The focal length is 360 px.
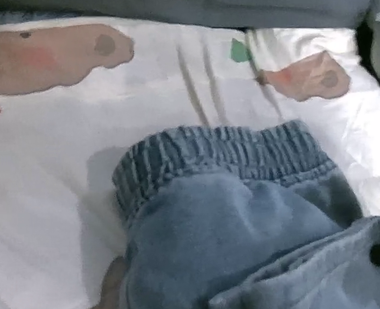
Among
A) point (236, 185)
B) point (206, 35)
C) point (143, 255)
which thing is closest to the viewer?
point (143, 255)

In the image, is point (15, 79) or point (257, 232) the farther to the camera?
point (15, 79)

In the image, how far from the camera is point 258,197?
0.202m

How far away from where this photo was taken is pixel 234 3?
46.5cm

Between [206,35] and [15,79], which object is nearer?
[15,79]

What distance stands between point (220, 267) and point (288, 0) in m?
0.439

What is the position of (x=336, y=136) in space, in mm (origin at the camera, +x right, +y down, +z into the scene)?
(183, -28, 431)

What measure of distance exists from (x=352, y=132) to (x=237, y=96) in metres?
0.174

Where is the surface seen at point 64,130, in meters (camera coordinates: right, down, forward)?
(-0.093, -0.020, 0.256)

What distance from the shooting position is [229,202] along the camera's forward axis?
18.6cm

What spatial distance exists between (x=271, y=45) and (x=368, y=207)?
10.79 inches

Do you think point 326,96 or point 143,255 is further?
point 326,96

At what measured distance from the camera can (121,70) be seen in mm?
332

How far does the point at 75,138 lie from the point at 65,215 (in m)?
0.064

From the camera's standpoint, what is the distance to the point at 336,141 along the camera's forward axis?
42.3cm

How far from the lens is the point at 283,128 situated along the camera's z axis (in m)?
0.260

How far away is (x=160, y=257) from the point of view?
6.51 inches

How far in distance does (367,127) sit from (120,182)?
373mm

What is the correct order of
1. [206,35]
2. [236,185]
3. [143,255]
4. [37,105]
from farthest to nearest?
[206,35], [37,105], [236,185], [143,255]

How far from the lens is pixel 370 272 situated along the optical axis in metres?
0.214

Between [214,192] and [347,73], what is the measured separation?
0.413 meters

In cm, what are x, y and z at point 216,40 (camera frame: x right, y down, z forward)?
(2.9, -15.1, 45.6)

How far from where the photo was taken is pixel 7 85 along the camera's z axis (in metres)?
0.256
